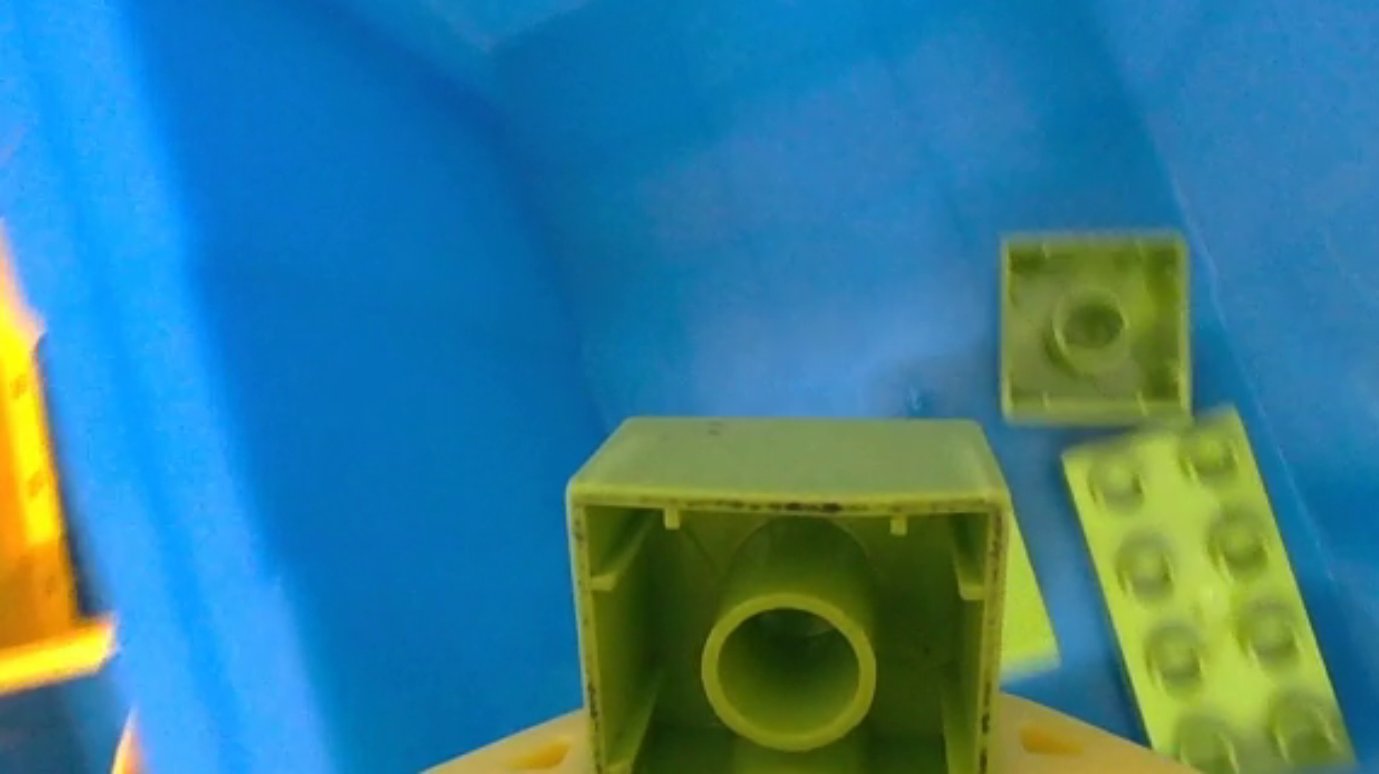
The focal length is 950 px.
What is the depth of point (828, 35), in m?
0.201
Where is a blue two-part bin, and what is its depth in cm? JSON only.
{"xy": [448, 143], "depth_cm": 17.8}
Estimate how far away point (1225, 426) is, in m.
0.164
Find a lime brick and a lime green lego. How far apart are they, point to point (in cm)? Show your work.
Lime brick: pixel (1094, 305), depth: about 16.7 cm
Lime green lego: pixel (792, 579), depth: about 6.7 cm
Gap across the image: about 6.2 cm
Depth gap = 16.7 - 6.7 = 10.0 cm
Straight-line distance = sqrt(gap across the image^2 + depth gap^2) = sqrt(6.2^2 + 10.0^2) = 11.8 cm
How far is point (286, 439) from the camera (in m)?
0.109
